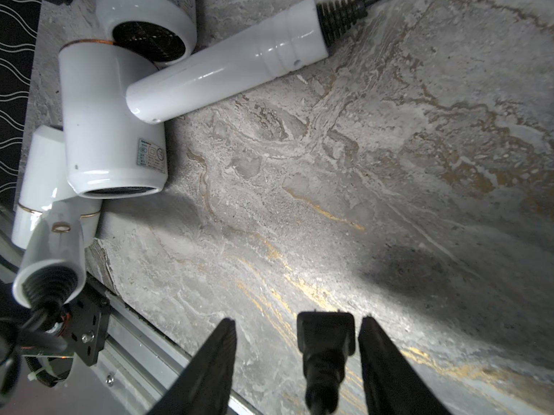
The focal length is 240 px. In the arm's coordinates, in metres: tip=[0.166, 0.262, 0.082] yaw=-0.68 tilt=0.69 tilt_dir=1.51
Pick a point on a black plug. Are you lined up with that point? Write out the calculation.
Black plug: pixel (325, 330)
Spot straight below the gripper: (300, 332)
Offset right in the picture ≈ 0.012 m
Offset up in the picture ≈ 0.004 m
Picture right, in the arm's axes = (cos(yaw), sin(yaw)) = (cos(-0.68), sin(-0.68)) = (0.778, -0.629)
Picture up, in the arm's axes = (-sin(yaw), cos(yaw)) = (0.629, 0.778)
Move = offset right × picture right + offset up × picture up = 0.012 × (0.778, -0.629) + 0.004 × (0.629, 0.778) = (0.012, -0.004) m
New position = tip + move = (0.166, 0.262) + (0.012, -0.004) = (0.178, 0.258) m
Distance to move = √(0.012² + (-0.004)²) = 0.013 m
Lined up (within 0.02 m)? 0.013 < 0.02, so yes
